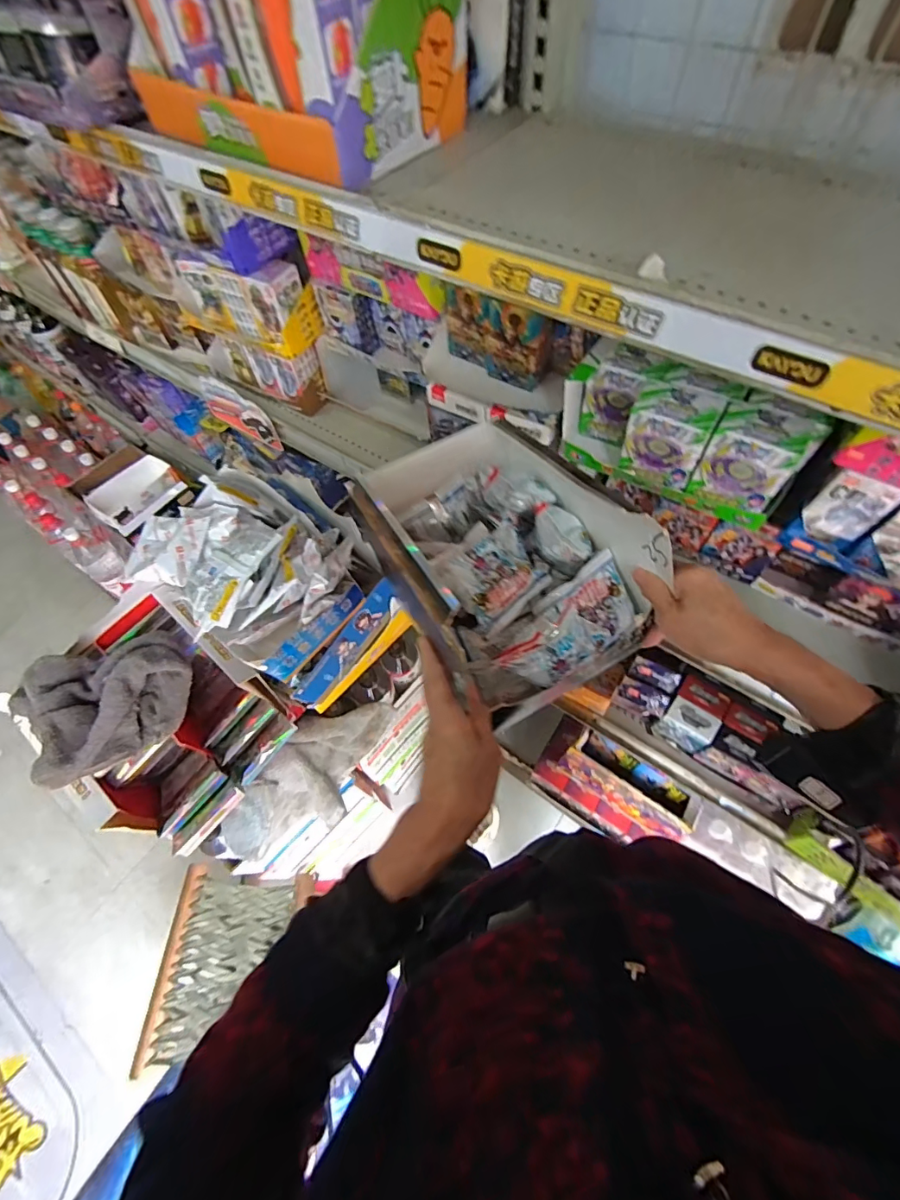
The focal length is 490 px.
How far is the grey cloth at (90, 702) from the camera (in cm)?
57.3
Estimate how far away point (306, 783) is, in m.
0.704
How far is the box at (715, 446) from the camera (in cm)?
56.1
